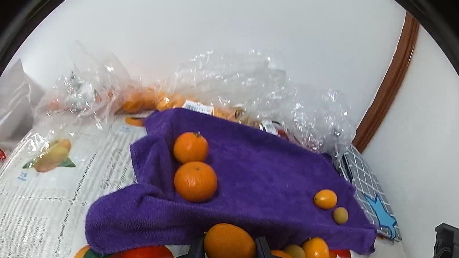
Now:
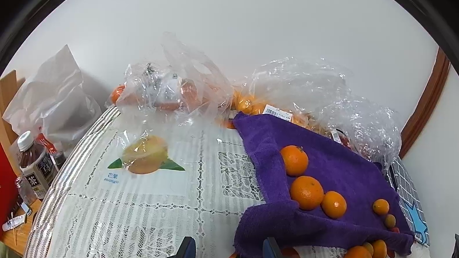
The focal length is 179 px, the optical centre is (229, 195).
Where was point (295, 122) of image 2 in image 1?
[215, 114]
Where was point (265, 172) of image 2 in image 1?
[140, 160]
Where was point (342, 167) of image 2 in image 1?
[275, 159]
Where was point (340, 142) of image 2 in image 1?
[276, 133]
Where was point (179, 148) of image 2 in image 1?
[79, 148]
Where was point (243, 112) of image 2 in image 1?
[159, 110]
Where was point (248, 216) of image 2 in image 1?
[95, 205]
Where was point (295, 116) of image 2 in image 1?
[216, 109]
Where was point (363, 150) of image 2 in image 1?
[307, 141]
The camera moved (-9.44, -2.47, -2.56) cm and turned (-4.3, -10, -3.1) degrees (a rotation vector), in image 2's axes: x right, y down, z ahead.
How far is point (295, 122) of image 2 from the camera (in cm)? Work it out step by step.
Same point in image 1: (215, 114)
Lens distortion: too large to triangulate
Depth by eye ≈ 31.9 cm
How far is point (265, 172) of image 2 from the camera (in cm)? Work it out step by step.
Same point in image 1: (140, 160)
Lens distortion: too large to triangulate
Depth by eye ≈ 19.1 cm
